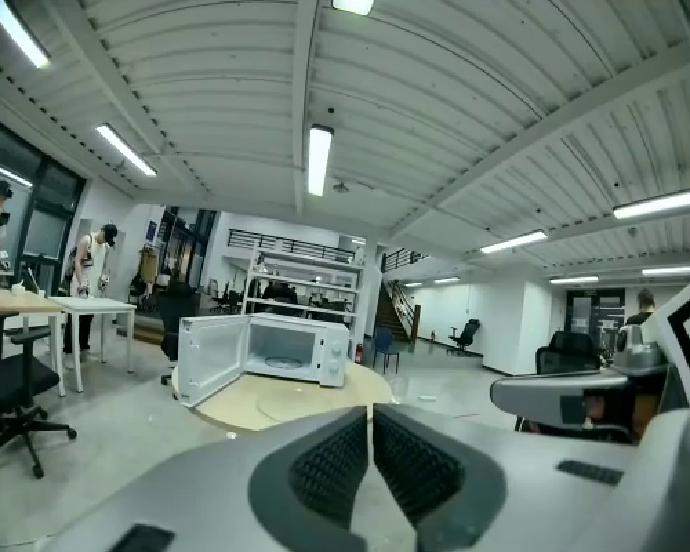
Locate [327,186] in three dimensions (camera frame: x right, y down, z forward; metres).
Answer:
(-0.279, -1.378, 3.162)

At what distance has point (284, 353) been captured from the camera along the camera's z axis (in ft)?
3.38

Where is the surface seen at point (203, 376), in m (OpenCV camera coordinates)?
(-0.428, 0.282, 0.521)

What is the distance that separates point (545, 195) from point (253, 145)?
3.77 m

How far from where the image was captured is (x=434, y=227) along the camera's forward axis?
3762mm

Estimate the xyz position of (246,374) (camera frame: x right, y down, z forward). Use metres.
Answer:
(-0.427, 0.405, 0.789)

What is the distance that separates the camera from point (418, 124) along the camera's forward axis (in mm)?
1738

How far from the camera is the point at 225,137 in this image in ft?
7.23

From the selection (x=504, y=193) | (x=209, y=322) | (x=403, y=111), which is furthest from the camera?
(x=504, y=193)

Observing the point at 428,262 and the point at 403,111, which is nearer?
the point at 403,111

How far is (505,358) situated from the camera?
3.97 metres

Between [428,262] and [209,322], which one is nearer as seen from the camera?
[209,322]

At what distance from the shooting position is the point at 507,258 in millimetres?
4208

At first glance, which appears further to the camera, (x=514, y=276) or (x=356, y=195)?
(x=514, y=276)

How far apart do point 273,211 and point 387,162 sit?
244.9 cm

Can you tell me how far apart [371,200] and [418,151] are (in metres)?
1.33

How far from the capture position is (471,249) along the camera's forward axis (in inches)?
171.54

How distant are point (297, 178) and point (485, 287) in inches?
206.46

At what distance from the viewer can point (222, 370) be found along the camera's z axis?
2.097 ft

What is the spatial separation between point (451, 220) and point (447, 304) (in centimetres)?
268.0

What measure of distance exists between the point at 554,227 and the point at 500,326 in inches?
113.10

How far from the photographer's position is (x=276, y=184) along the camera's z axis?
326.5cm

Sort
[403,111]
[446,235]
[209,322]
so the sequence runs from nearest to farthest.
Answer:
[209,322], [403,111], [446,235]
